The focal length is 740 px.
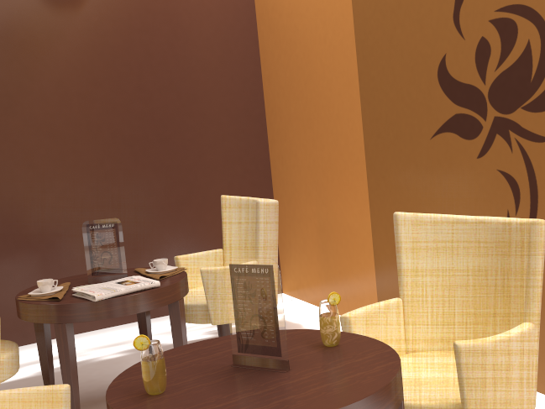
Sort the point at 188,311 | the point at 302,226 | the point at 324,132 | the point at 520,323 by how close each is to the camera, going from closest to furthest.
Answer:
the point at 520,323 < the point at 188,311 < the point at 324,132 < the point at 302,226

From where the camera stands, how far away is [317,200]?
5.21 metres

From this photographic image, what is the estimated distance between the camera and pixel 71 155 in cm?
530

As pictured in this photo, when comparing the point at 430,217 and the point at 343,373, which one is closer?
the point at 343,373

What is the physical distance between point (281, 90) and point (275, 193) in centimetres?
84

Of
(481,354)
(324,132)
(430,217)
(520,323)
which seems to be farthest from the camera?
(324,132)

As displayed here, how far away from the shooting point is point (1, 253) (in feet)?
16.8

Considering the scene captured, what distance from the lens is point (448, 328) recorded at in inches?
116

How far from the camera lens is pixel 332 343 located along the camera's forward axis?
94.0 inches

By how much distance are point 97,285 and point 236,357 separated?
1620 millimetres

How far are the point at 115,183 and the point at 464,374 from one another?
365 cm

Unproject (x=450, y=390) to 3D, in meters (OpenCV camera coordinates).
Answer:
(0.60, 0.63, 2.49)

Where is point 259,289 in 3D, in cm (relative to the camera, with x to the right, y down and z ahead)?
(-4, 25, 223)

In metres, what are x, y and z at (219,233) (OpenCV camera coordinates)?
(-0.41, 0.22, 5.79)

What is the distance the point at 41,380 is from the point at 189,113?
2166 mm

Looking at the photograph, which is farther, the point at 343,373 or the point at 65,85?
the point at 65,85

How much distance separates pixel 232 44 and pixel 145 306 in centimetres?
276

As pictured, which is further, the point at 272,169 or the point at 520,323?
the point at 272,169

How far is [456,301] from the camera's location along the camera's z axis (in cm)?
292

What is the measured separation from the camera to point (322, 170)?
5092 millimetres

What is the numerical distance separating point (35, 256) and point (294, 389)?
11.8 feet

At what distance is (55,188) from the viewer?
17.2 ft

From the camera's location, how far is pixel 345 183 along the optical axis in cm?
480
